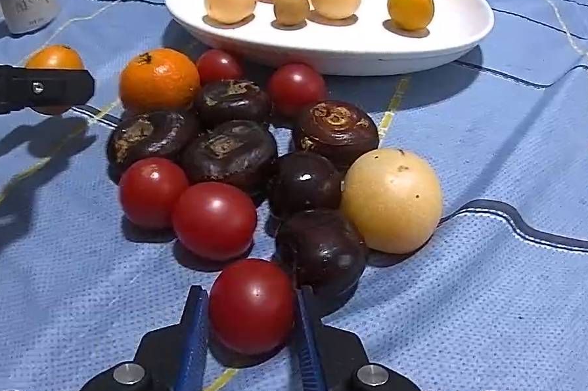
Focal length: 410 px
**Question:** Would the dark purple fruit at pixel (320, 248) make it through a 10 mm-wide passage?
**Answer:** no

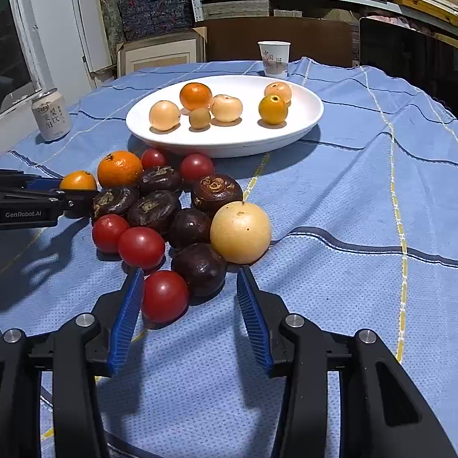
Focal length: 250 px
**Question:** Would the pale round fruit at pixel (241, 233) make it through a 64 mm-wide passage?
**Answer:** yes

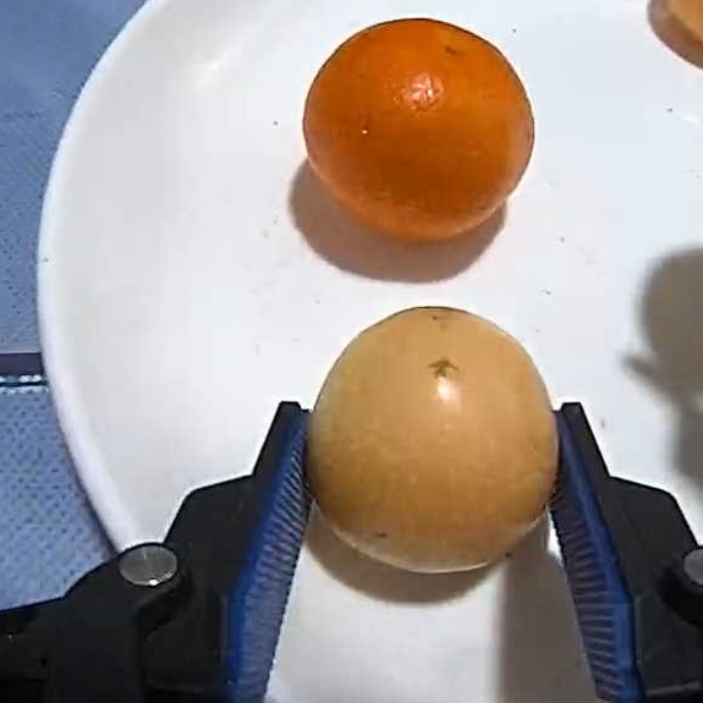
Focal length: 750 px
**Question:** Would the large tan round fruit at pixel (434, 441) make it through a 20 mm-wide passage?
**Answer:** no

